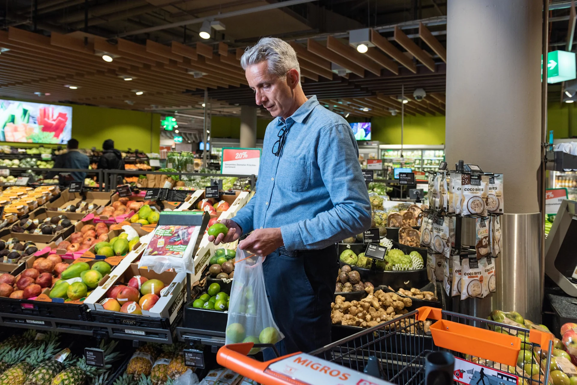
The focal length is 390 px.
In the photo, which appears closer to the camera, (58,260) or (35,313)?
(35,313)

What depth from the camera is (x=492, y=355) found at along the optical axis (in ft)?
3.53

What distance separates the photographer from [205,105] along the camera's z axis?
9.33m

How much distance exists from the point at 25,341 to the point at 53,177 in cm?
419

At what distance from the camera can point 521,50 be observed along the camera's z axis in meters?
2.57

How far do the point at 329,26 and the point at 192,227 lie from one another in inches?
326

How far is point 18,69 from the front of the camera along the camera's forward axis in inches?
305

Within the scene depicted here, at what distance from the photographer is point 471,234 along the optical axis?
91.2 inches

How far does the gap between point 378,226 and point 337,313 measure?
142 cm

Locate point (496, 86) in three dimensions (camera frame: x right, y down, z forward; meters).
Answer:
(1.39, -0.70, 2.60)

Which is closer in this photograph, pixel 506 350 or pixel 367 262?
pixel 506 350

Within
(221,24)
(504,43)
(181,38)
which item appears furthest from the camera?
(181,38)

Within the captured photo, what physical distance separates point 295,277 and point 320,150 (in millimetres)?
451

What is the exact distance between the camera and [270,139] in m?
1.57

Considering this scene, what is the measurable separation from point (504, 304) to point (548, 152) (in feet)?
3.63

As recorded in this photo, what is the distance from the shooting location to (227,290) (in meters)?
2.33

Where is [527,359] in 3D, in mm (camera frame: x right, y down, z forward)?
(1119, 784, 1826)

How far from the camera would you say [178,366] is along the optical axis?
235 cm

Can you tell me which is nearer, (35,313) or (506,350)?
(506,350)

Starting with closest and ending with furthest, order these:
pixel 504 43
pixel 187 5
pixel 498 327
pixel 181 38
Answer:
pixel 498 327, pixel 504 43, pixel 187 5, pixel 181 38

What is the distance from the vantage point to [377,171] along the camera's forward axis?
1097 centimetres

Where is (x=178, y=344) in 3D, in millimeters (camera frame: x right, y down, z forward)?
(-713, 985, 2533)

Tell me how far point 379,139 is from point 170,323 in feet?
48.3
